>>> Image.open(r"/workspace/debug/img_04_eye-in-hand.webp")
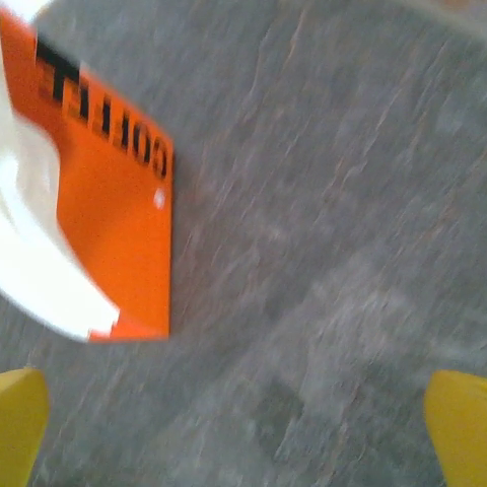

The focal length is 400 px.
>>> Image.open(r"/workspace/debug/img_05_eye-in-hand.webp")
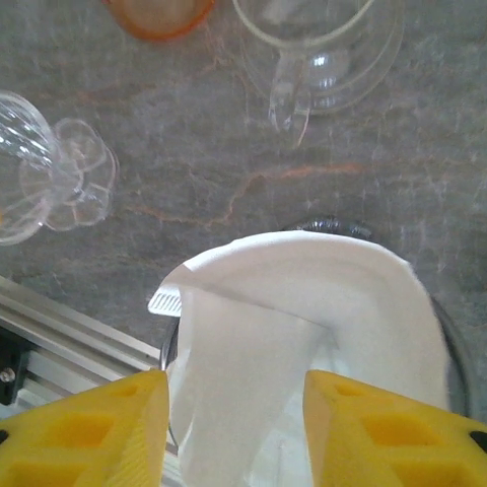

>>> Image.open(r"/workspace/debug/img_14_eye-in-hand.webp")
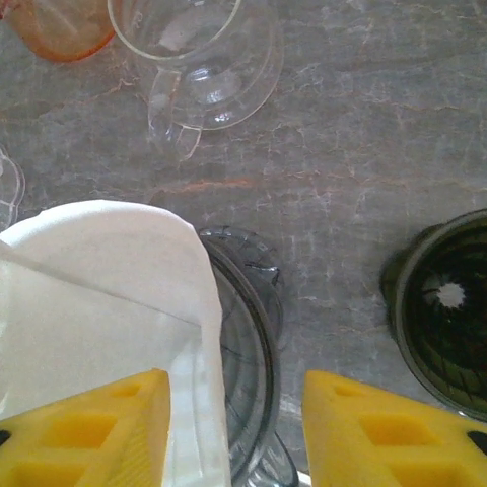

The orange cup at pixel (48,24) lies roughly thirty-six centimetres from the fingertips.
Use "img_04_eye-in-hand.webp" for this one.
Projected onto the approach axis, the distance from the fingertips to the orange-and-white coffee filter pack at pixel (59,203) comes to nine centimetres.
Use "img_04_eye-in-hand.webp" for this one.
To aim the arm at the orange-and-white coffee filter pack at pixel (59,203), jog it seven centimetres to the left and one centimetre up.
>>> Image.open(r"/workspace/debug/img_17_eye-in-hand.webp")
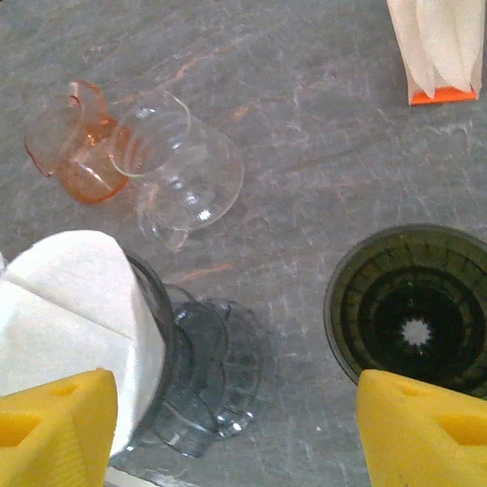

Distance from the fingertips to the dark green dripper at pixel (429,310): twenty-three centimetres.
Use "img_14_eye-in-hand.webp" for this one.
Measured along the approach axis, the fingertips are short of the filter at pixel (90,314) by six centimetres.
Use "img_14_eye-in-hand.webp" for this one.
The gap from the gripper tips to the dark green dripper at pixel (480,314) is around twenty-three centimetres.
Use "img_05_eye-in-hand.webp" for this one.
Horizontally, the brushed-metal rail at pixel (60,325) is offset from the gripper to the left.
